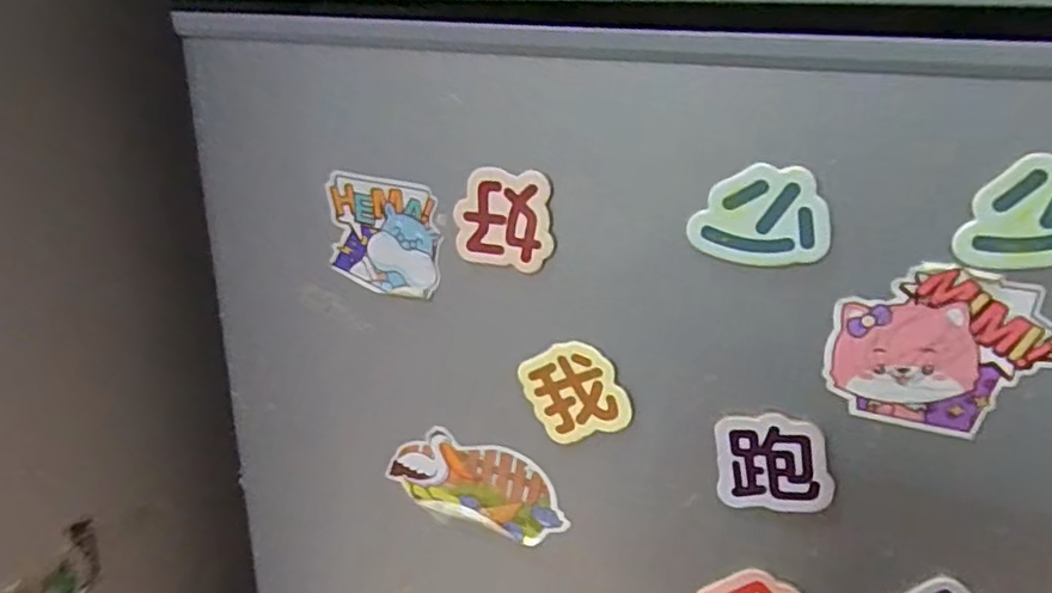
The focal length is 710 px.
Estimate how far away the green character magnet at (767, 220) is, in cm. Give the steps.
Edges: (686, 223), (831, 223)
Physical span ~ 4.0 cm
Span in the image = 831 - 686 = 145 px
Depth = focal length * physical span / span in the image = 710 * 4.0 / 145 = 19.6 cm
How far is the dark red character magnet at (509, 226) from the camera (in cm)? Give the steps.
Edges: (526, 170), (526, 274)
Physical span ~ 3.3 cm
Span in the image = 274 - 170 = 104 px
Depth = focal length * physical span / span in the image = 710 * 3.3 / 104 = 22.5 cm
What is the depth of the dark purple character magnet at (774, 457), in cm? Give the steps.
Edges: (716, 482), (834, 482)
Physical span ~ 3.6 cm
Span in the image = 834 - 716 = 118 px
Depth = focal length * physical span / span in the image = 710 * 3.6 / 118 = 21.7 cm
